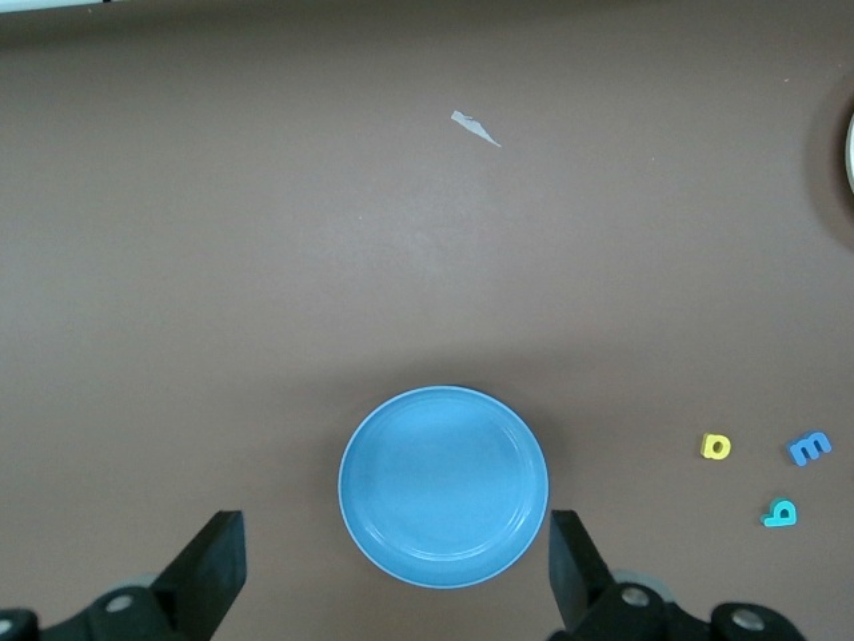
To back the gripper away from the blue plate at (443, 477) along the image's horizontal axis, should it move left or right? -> left
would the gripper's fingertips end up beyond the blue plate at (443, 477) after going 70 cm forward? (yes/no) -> yes
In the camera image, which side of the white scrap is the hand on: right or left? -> left
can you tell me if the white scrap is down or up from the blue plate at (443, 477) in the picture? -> up
